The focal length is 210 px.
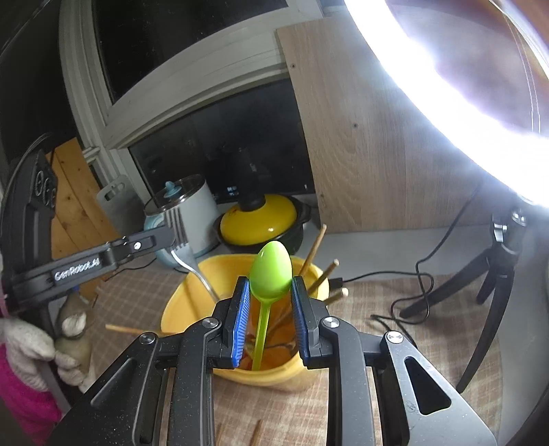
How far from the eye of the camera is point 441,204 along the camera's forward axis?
0.301m

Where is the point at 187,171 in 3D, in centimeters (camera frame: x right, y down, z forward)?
(-25.1, -17.1, 58.2)

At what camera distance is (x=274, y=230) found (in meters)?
0.340

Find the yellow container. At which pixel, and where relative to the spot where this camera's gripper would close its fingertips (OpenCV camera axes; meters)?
[192,285], offset (-0.083, 0.023, 0.076)

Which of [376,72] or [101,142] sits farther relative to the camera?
[101,142]

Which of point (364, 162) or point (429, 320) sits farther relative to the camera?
point (364, 162)

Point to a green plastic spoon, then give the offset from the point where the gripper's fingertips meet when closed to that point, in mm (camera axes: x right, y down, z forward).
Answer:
[271,271], offset (-1, -11, -9)

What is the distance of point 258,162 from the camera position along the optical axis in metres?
0.507

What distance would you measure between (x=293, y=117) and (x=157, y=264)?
0.486m

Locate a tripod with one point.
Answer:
(494,274)

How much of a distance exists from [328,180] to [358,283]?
18.3 cm

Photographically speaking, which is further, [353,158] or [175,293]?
[353,158]

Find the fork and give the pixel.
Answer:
(192, 268)

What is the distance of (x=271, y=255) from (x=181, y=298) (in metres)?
0.125

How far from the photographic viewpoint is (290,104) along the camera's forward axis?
1.292 ft

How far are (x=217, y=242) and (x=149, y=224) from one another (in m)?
0.164

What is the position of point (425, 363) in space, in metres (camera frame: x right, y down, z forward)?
(0.053, 0.046, 0.046)

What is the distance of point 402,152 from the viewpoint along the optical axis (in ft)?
0.942

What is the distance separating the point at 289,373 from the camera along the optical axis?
4.36 inches

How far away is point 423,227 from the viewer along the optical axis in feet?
1.111

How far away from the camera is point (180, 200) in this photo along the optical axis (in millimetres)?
400
